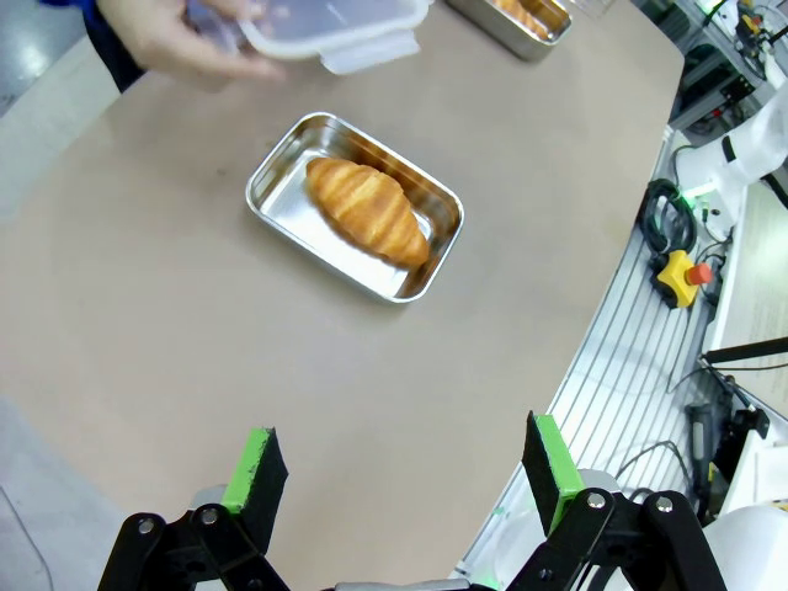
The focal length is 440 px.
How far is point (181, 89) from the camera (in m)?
0.41
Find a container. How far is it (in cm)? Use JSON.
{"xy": [277, 197], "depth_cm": 42.5}
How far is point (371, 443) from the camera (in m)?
0.41
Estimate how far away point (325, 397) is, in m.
0.41
